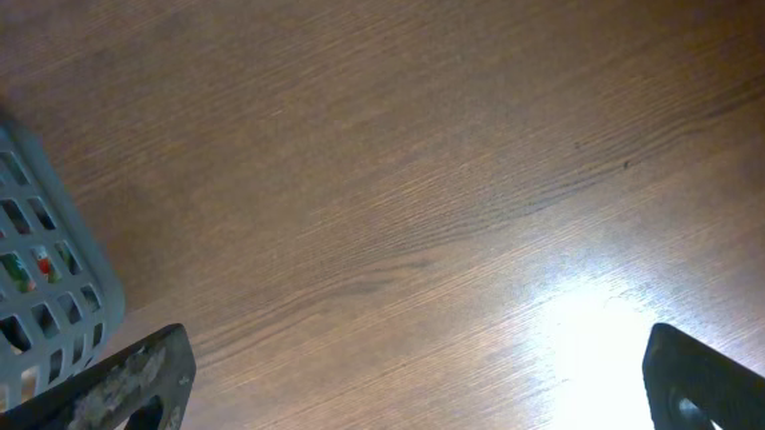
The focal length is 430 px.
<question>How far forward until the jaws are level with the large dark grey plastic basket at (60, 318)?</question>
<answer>The fingertips would draw level with the large dark grey plastic basket at (60, 318) after a forward move of 5.6in.</answer>
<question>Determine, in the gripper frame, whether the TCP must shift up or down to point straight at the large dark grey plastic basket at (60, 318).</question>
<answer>In the gripper's frame, pointing straight at the large dark grey plastic basket at (60, 318) requires the gripper to move down.</answer>
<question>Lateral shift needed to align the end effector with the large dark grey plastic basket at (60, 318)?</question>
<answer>Centering the tool tip on the large dark grey plastic basket at (60, 318) calls for a sideways translation of 9.2in to the left.</answer>
